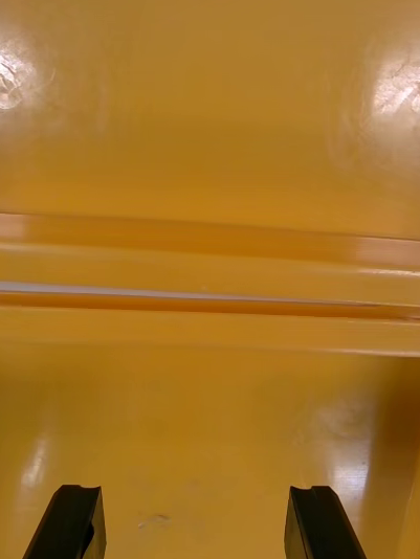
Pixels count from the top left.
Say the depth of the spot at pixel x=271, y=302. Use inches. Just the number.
6.2
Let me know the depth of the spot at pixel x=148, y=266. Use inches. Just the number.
5.8
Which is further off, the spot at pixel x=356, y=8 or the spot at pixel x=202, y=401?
spot at pixel x=202, y=401
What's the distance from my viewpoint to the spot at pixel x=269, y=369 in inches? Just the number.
9.2
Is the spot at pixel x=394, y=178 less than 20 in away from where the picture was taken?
yes
